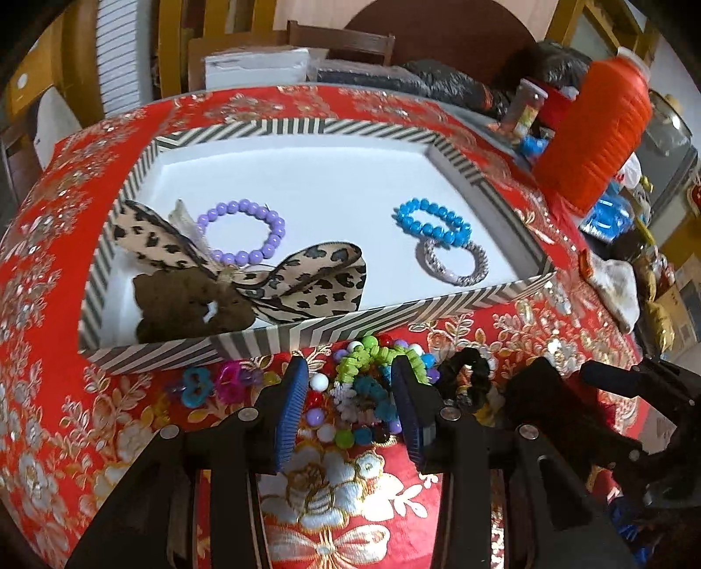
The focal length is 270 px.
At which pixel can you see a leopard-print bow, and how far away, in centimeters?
(307, 280), 13.0 centimeters

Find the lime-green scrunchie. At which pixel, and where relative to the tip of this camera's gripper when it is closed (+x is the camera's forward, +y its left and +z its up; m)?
(373, 355), offset (0.012, -0.012, 0.002)

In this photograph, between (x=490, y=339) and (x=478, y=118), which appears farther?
(x=478, y=118)

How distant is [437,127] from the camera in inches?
16.16

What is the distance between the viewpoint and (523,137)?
1.504ft

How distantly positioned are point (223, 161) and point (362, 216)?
15.4 cm

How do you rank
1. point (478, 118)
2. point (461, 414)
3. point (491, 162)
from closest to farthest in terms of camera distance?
1. point (461, 414)
2. point (491, 162)
3. point (478, 118)

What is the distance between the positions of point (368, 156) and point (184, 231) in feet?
0.730

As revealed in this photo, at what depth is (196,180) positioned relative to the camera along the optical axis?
0.204 m

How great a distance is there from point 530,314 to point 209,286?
0.783 ft

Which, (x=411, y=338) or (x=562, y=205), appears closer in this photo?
(x=411, y=338)

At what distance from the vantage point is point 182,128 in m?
0.274

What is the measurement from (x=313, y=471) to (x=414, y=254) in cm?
16.2

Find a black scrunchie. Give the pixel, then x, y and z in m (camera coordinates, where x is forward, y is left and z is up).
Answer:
(465, 377), at (0.145, -0.068, -0.049)

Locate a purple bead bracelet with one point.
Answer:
(246,230)

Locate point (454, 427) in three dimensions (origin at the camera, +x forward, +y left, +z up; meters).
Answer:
(0.069, -0.031, -0.040)

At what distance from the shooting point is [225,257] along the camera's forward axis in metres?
0.158

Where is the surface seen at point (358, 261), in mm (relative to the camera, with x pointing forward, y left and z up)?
(121, -3, 15)

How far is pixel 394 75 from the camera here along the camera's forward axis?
0.553 metres

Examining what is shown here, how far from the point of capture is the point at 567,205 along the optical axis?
30.0 centimetres

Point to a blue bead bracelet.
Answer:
(434, 221)

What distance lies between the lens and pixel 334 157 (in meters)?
0.259

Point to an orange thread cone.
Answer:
[596,127]
